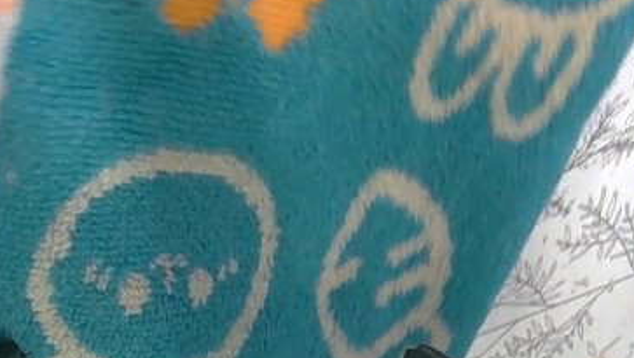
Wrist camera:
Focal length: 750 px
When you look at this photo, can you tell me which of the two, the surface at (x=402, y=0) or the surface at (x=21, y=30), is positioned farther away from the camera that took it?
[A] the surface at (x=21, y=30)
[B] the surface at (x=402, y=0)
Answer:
[B] the surface at (x=402, y=0)
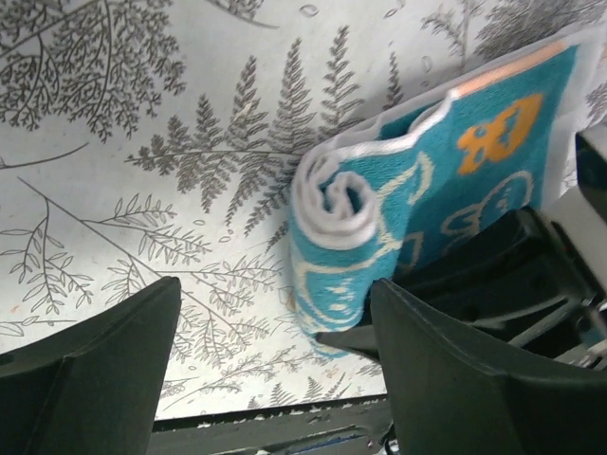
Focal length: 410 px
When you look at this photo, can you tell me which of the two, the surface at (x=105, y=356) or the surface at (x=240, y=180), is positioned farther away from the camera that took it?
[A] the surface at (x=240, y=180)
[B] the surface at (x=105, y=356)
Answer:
[A] the surface at (x=240, y=180)
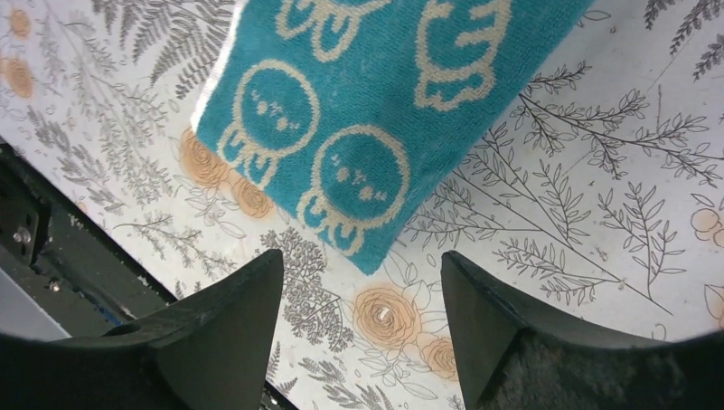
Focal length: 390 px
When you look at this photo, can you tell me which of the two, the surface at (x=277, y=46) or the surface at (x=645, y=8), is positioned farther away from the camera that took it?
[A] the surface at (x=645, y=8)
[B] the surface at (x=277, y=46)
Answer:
[B] the surface at (x=277, y=46)
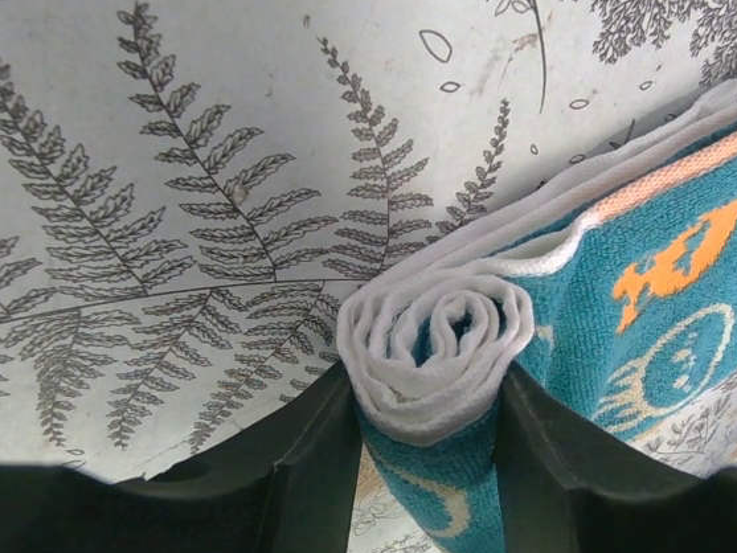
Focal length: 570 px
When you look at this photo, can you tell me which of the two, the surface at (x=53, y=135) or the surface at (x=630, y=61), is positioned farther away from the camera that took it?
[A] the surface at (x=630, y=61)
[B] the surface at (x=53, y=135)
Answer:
[A] the surface at (x=630, y=61)
